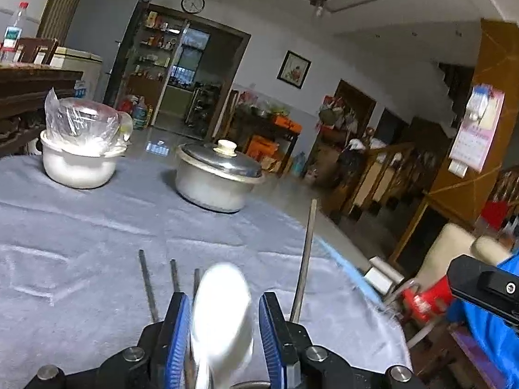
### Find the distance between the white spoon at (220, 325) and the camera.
11.7 centimeters

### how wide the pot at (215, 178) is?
19.4 centimeters

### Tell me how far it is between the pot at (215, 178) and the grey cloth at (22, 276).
40.8 centimeters

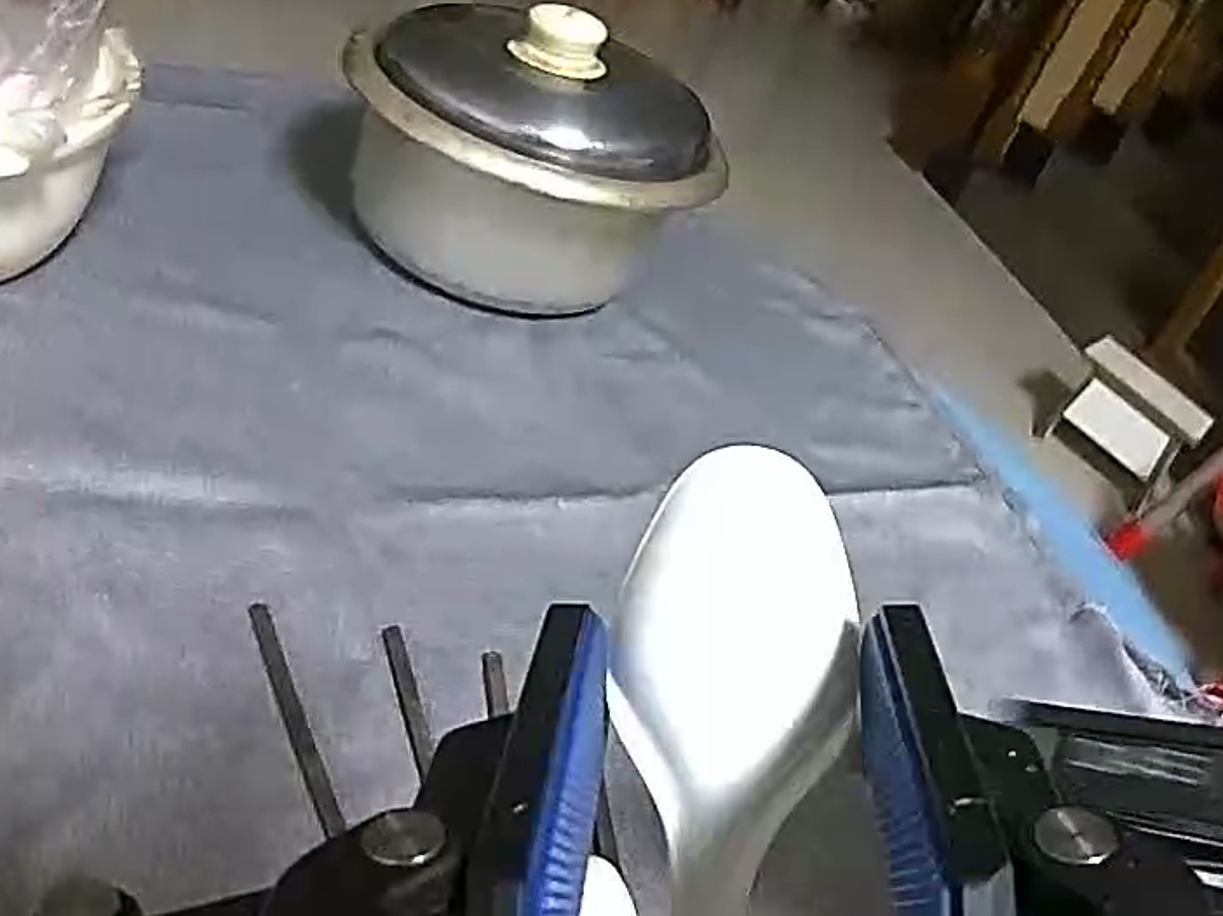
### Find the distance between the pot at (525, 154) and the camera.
48.9 centimeters

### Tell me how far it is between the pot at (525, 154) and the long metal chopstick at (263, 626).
25.1 centimeters

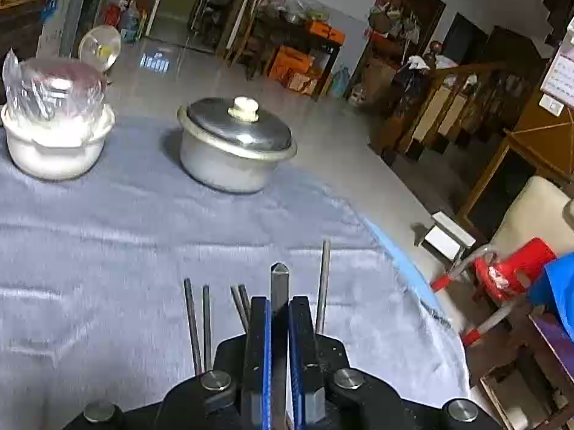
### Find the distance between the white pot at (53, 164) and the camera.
45.1 centimeters

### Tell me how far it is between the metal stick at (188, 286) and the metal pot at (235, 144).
24.5 centimeters

